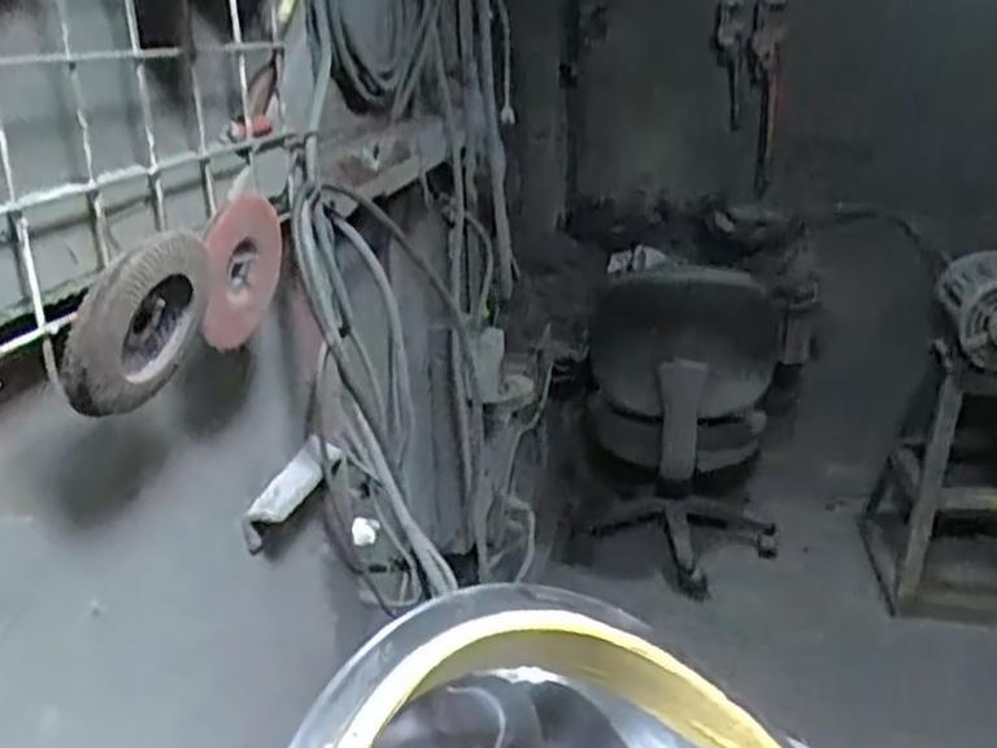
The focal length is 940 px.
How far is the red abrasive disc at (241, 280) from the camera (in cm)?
58.5
